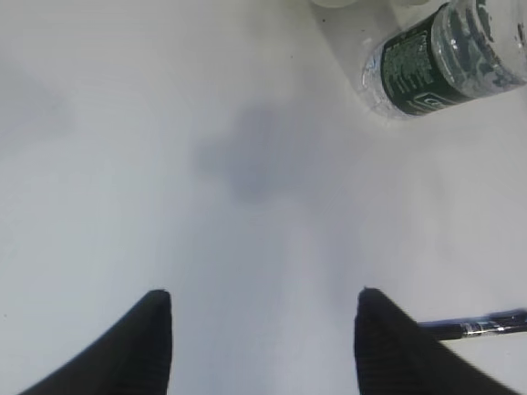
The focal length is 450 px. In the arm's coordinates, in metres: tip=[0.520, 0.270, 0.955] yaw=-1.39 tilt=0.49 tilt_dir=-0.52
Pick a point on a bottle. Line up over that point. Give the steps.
Bottle: at (476, 49)
Where the gripper would land: (169, 252)
Offset right in the picture ≈ 0.146 m
Offset up in the picture ≈ 0.116 m
Picture right, in the arm's axes = (cos(yaw), sin(yaw)) = (cos(-1.39), sin(-1.39)) = (0.180, -0.984)
Picture up, in the arm's axes = (-sin(yaw), cos(yaw)) = (0.984, 0.180)
Move = offset right · picture right + offset up · picture up = 0.146 · (0.180, -0.984) + 0.116 · (0.984, 0.180) = (0.140, -0.123) m
Target = tip + move = (0.520, 0.270) + (0.140, -0.123) = (0.660, 0.147) m
Distance to move = √(0.140² + (-0.123)²) = 0.186 m
Lined up before moving (within 0.02 m)? 0.186 ≥ 0.02, so no
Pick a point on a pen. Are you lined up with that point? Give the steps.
Pen: at (516, 321)
Where the gripper would land: (169, 252)
Offset right in the picture ≈ 0.284 m
Offset up in the picture ≈ -0.062 m
Picture right, in the arm's axes = (cos(yaw), sin(yaw)) = (cos(-1.39), sin(-1.39)) = (0.180, -0.984)
Picture up, in the arm's axes = (-sin(yaw), cos(yaw)) = (0.984, 0.180)
Move = offset right · picture right + offset up · picture up = 0.284 · (0.180, -0.984) + (-0.062) · (0.984, 0.180) = (-0.010, -0.291) m
Target = tip + move = (0.520, 0.270) + (-0.010, -0.291) = (0.510, -0.021) m
Distance to move = √((-0.010)² + (-0.291)²) = 0.291 m
Lined up (within 0.02 m)? 0.291 ≥ 0.02, so no
